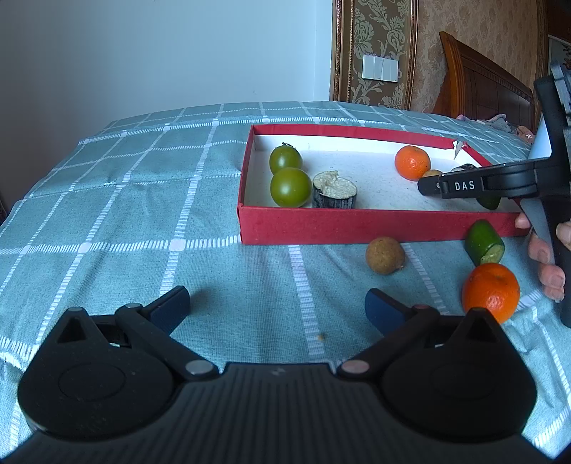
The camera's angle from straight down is 50 deg.
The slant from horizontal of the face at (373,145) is 67 deg.
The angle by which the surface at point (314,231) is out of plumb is 6 deg.
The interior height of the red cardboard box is 32 mm.
